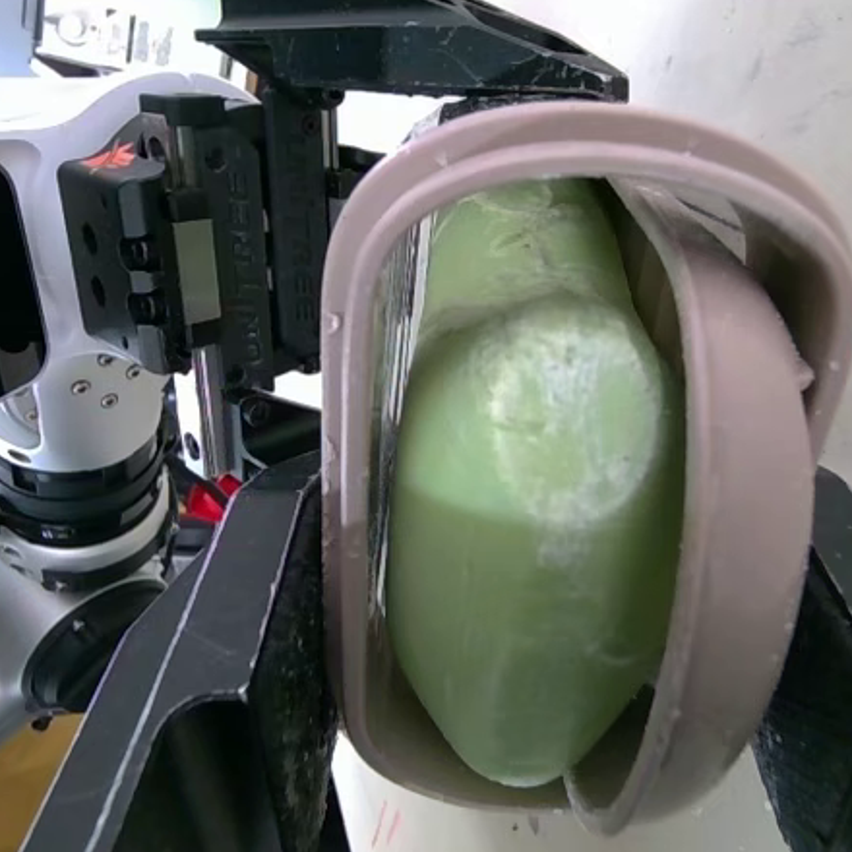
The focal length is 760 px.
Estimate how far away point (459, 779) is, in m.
0.075
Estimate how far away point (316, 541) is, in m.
0.072
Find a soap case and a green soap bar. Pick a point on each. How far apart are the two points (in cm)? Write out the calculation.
Soap case: pixel (767, 235), depth ≈ 6.0 cm
Green soap bar: pixel (541, 448), depth ≈ 5.8 cm
Difference across the image ≈ 2.5 cm
Depth difference = 6.0 - 5.8 = 0.2 cm
Straight-line distance = √(difference across the image² + depth difference²) = √(2.5² + 0.2²) = 2.5 cm
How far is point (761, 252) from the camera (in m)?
0.063
